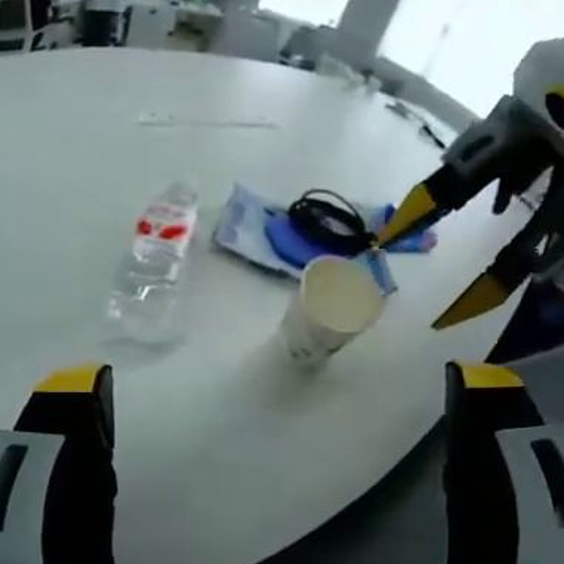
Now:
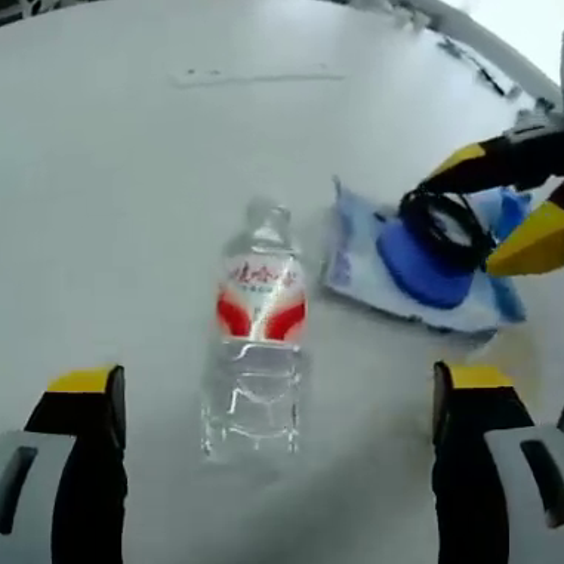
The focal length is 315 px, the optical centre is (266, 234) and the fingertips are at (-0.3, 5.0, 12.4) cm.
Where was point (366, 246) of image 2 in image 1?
[253, 225]
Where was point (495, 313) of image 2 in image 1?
[372, 283]
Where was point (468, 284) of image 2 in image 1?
[345, 261]
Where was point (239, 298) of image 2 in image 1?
[145, 222]
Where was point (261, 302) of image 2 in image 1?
[158, 224]
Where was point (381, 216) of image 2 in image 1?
[270, 211]
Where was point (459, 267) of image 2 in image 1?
[338, 249]
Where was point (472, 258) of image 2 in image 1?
[354, 246]
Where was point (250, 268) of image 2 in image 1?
[158, 207]
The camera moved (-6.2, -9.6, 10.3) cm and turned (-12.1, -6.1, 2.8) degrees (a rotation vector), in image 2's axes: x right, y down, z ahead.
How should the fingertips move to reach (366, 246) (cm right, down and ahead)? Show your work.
In image 1: (253, 225)
Lens distortion: small
With the camera's turn undone = (253, 225) rotated by (12.1, 6.1, -2.8) degrees = (285, 157)
Disparity in y = 157 − 246 = -89 px
Pixels from centre = 157 − 234 = -77 px
Depth = (focal length × move down − pixels from centre × move ahead) / disparity = (315 × (-9.6) − (-77) × 10.3) / (-89) = (-3024 − (-793.1)) / (-89) = -2230.9 / (-89) = 25.1 cm
Right of the camera ≈ 8.3 cm
Down from the camera ≈ 1.0 cm
From the fingertips = (right, down, depth) − fingertips = (8.3, 1.0, 25.1) − (-0.3, 5.0, 12.4) = (8.6, -4.0, 12.7) cm
If I closed now, would that point be between the fingertips? no
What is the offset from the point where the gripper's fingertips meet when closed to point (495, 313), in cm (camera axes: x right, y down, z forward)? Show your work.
In image 1: (372, 283)
Lens distortion: too large to triangulate
Estimated depth ≈ 23.4 cm
Right of the camera ≈ 21.8 cm
Down from the camera ≈ 7.5 cm
From the fingertips = (right, down, depth) − fingertips = (21.8, 7.5, 23.4) − (-0.3, 5.0, 12.4) = (22.1, 2.5, 11.0) cm
If I closed now, would that point be between the fingertips? no
